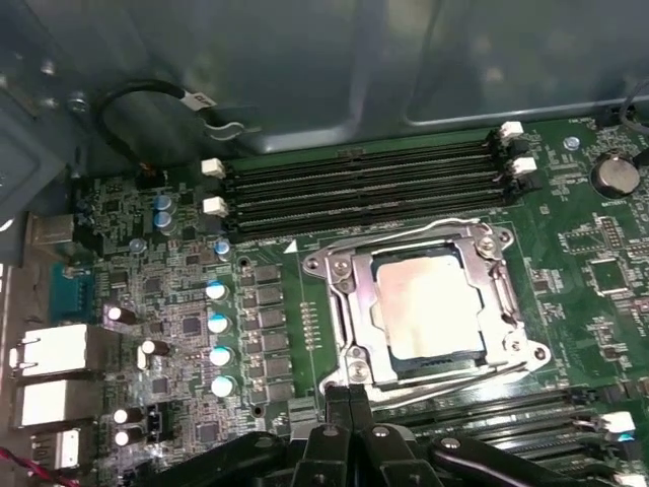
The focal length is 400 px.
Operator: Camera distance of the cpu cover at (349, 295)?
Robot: Roughly 180 mm from the viewpoint.
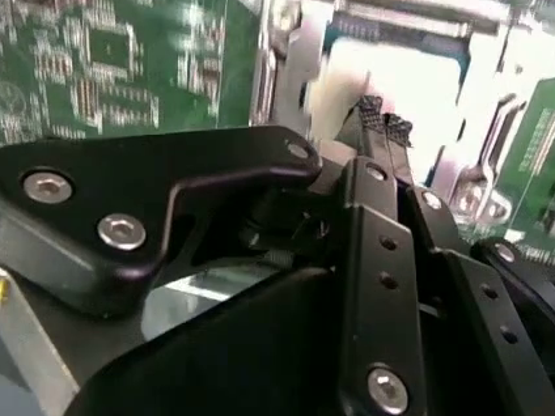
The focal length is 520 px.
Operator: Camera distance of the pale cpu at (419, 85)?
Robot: Roughly 148 mm from the viewpoint.
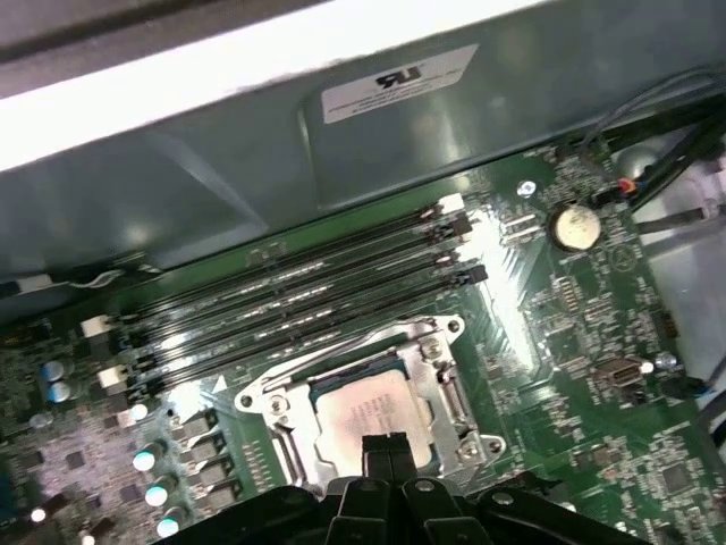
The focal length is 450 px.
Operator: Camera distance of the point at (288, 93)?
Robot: Roughly 75 mm from the viewpoint.
